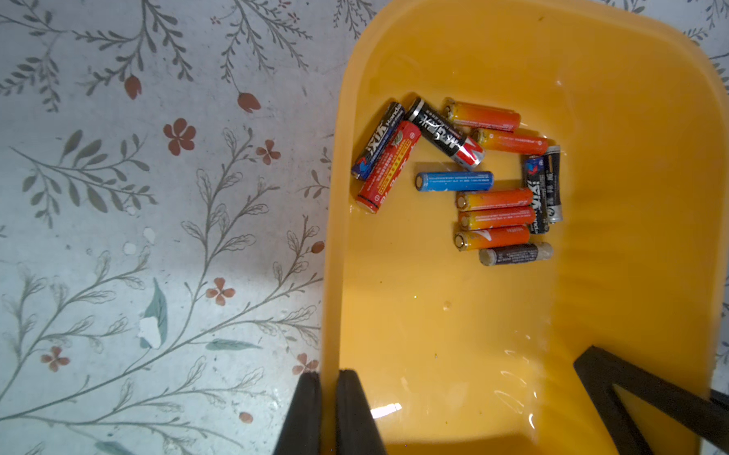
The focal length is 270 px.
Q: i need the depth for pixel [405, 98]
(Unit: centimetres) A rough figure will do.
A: Roughly 15 cm
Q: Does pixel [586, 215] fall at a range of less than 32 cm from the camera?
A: Yes
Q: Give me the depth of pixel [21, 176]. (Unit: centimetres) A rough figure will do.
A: Roughly 12 cm
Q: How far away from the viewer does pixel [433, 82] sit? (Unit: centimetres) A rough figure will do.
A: Roughly 15 cm
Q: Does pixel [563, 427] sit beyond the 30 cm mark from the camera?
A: No
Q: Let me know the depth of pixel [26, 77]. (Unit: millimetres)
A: Roughly 116 mm
